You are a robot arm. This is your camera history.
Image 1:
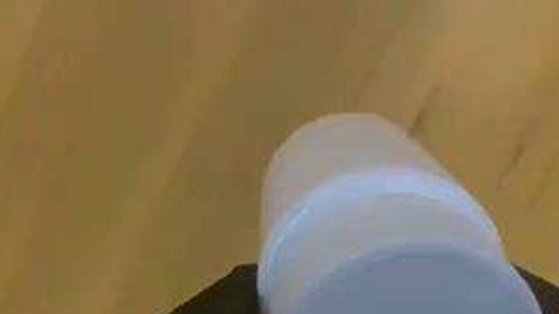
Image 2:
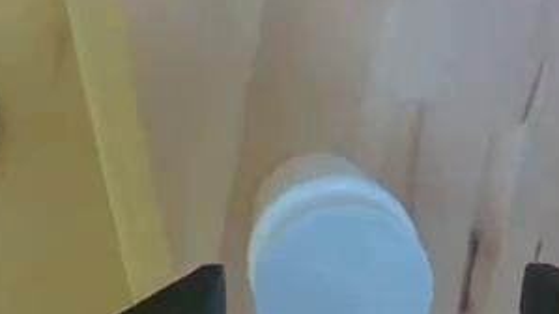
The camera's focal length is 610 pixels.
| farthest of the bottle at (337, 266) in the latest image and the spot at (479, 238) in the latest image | The spot at (479, 238) in the latest image. |
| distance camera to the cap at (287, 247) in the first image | 9 centimetres. |
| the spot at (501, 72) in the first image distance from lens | 15 centimetres. |
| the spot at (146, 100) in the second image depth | 18 centimetres. |
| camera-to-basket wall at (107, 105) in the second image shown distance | 18 centimetres. |
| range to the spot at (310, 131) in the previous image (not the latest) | 14 centimetres. |
